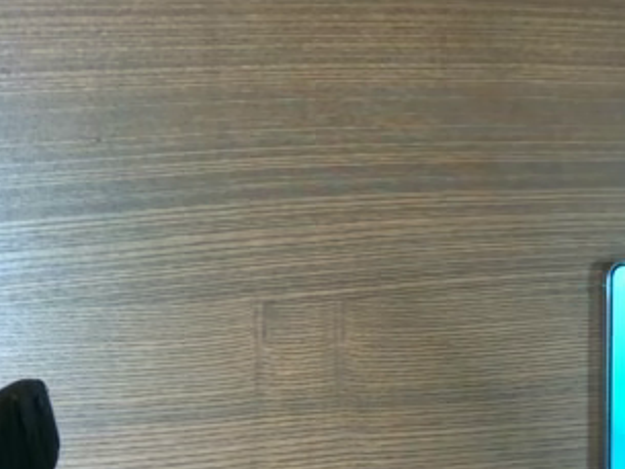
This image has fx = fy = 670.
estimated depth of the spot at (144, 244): 31.3 cm.
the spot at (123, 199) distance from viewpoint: 31.4 cm.
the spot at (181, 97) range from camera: 32.0 cm.
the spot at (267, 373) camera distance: 31.2 cm.
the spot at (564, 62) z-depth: 33.5 cm.
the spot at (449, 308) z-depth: 32.0 cm.
